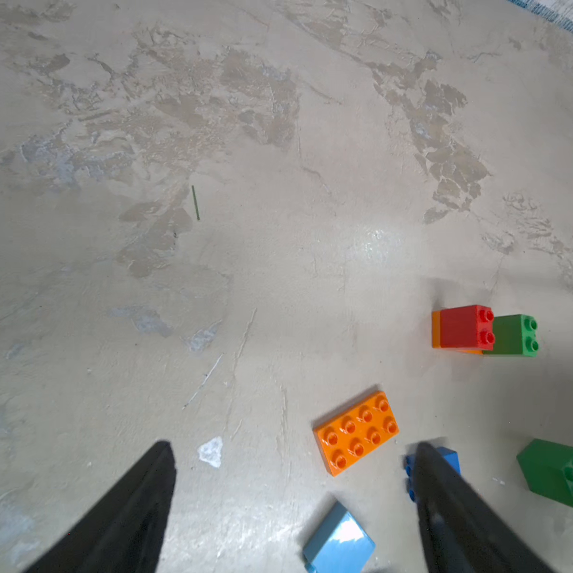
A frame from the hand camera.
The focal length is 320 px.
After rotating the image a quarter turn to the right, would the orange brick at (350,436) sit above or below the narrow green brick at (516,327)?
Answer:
above
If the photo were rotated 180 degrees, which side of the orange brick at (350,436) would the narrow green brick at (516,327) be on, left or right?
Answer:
left
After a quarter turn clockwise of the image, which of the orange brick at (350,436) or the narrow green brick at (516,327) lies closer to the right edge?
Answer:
the narrow green brick
